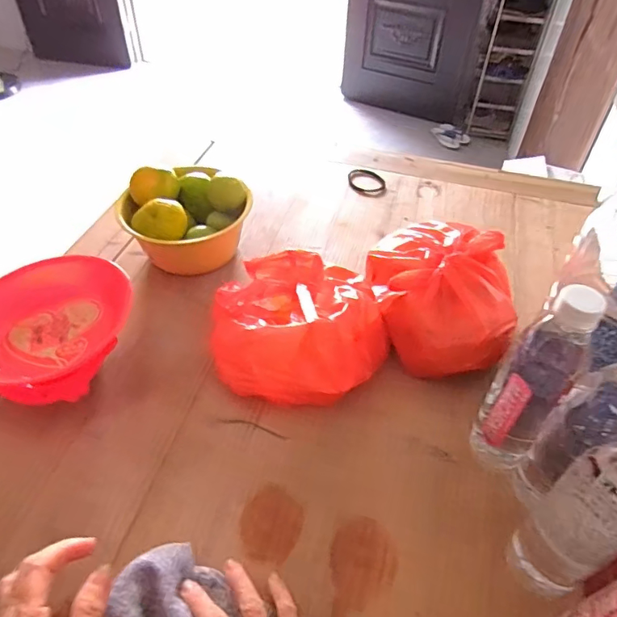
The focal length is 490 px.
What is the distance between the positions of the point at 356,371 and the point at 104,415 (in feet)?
0.950

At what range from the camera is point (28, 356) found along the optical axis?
53.6 cm

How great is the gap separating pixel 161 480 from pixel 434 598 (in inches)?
11.08

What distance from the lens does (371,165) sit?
0.939m

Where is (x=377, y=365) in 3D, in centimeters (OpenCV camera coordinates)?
(8.0, 6.6, 56.4)

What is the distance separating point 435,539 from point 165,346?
1.249 feet

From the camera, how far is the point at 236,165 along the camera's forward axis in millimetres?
903

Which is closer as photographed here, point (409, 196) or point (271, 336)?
point (271, 336)

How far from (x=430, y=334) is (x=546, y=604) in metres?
0.267

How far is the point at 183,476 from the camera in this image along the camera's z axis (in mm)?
500

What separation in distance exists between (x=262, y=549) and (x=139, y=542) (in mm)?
116

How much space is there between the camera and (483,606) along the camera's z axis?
0.420m

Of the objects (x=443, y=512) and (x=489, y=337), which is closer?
(x=443, y=512)

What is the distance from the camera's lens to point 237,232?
716 millimetres

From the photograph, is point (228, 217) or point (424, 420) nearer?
point (424, 420)

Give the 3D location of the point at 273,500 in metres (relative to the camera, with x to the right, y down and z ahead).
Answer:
(-0.035, 0.191, 0.484)

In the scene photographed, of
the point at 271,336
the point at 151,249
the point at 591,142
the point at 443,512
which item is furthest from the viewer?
the point at 591,142

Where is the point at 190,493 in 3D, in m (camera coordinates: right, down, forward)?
(-0.118, 0.185, 0.488)

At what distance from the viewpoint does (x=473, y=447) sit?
51.9 centimetres

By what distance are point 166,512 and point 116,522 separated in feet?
0.154

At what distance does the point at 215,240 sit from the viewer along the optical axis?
2.312 ft

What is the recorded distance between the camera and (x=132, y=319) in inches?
25.10

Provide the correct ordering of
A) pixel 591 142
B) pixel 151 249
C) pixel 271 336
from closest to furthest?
pixel 271 336
pixel 151 249
pixel 591 142
